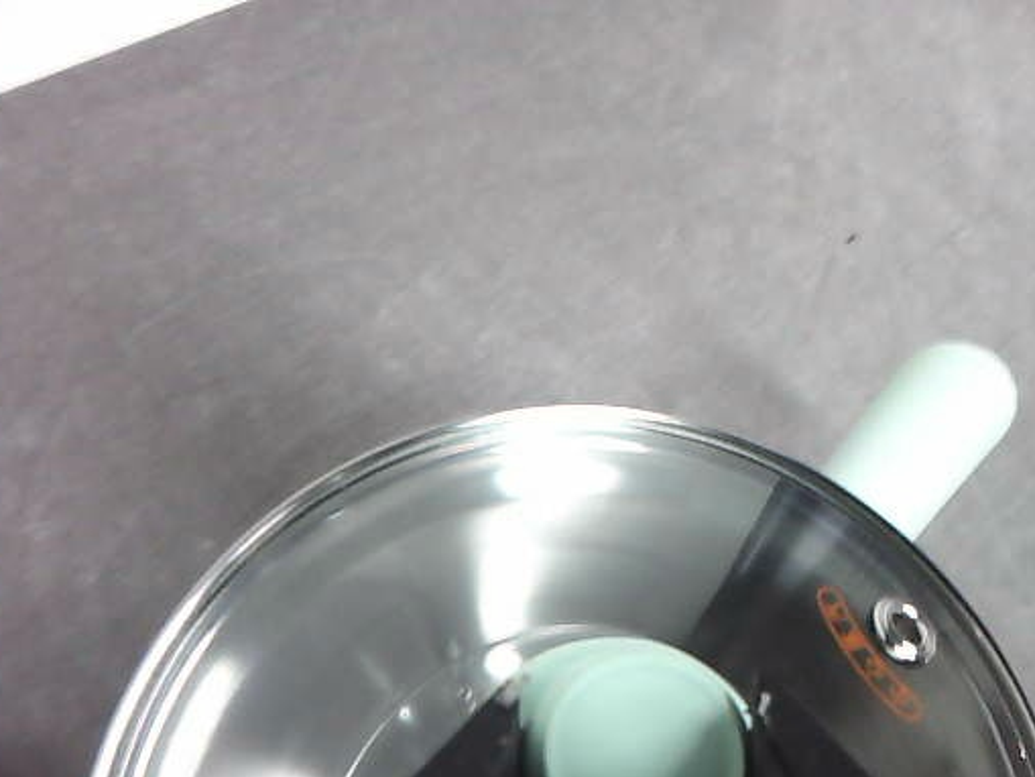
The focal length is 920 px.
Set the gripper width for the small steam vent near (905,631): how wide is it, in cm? 1.4 cm
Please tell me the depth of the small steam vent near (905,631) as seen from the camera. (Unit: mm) 174 mm
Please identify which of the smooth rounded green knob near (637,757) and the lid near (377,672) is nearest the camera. The smooth rounded green knob
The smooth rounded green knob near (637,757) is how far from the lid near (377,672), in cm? 8.5 cm
